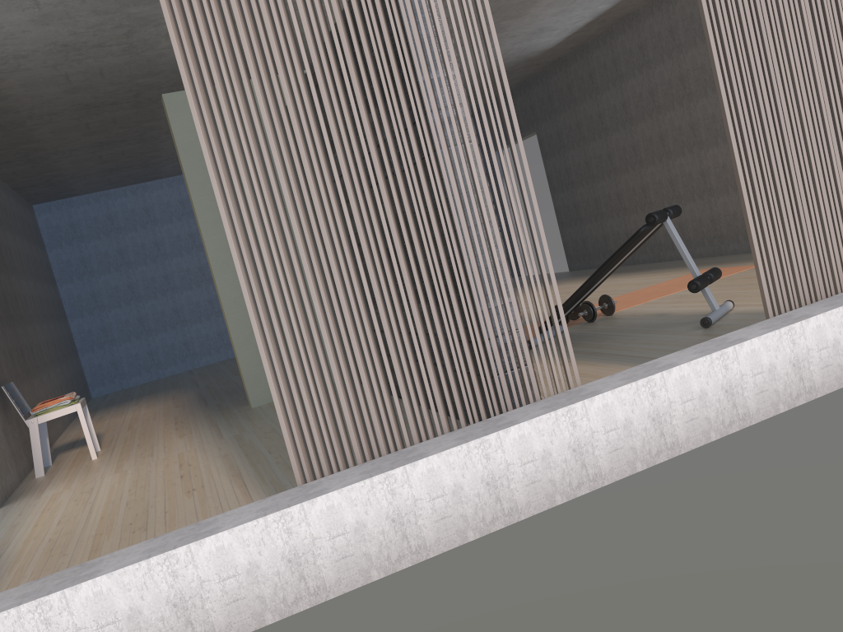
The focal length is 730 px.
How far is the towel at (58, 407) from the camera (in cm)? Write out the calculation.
Edges: (31, 414), (78, 400)
Actual size ≈ 36.1 cm
Size in pixels = sqrt((78 - 31)^2 + (414 - 400)^2) = 49 px
Distance = focal length * actual size / size in pixels = 730 * 36.1 / 49 = 537.8 cm
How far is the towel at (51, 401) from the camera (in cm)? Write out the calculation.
Edges: (30, 410), (76, 395)
Actual size ≈ 35.7 cm
Size in pixels = sqrt((76 - 30)^2 + (410 - 395)^2) = 48 px
Distance = focal length * actual size / size in pixels = 730 * 35.7 / 48 = 542.9 cm
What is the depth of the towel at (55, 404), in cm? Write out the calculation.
Edges: (30, 412), (78, 396)
Actual size ≈ 37.7 cm
Size in pixels = sqrt((78 - 30)^2 + (412 - 396)^2) = 51 px
Distance = focal length * actual size / size in pixels = 730 * 37.7 / 51 = 539.6 cm
